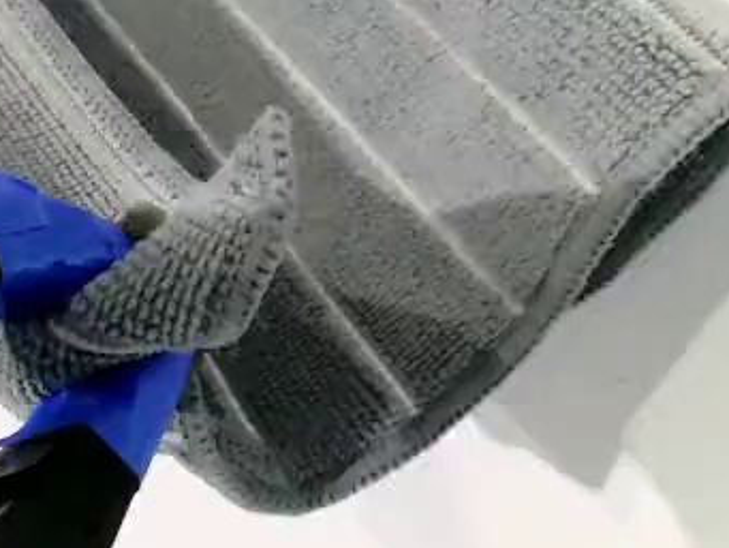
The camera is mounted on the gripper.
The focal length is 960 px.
As seen in the photo, which lies farther from the camera: the surface at (443, 519) or the surface at (614, 326)?
surface at (443, 519)

Please tell me the depth of the surface at (623, 339) as seen from the camera. [centimetres]
19.1

How far into the scene is the surface at (475, 476), counting from the camera (centimetres)?
22.4

How far away from the viewer does the surface at (601, 352) sit (centimetres)?
19.4

Say the depth of the surface at (584, 364). [centimetres]
19.8

Guess how far the surface at (520, 448) is from the lens. [centimetres]
21.4

